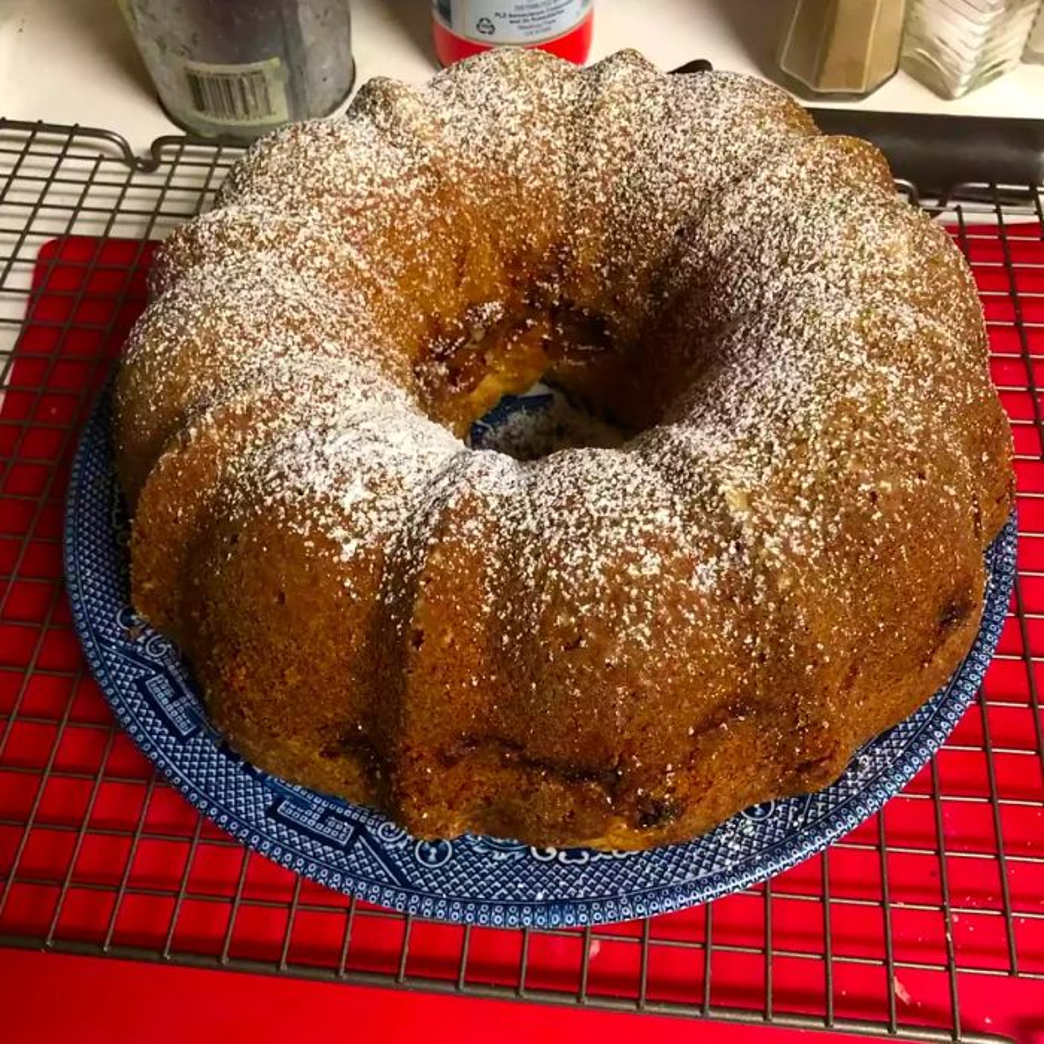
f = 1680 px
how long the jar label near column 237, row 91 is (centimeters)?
roughly 3.8 cm
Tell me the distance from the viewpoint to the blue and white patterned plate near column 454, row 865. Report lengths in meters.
roughly 0.453 m
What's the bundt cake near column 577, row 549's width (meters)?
roughly 0.242 m
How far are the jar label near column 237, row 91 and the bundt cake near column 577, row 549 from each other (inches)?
roughly 11.3 in
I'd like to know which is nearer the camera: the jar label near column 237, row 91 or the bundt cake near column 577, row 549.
the bundt cake
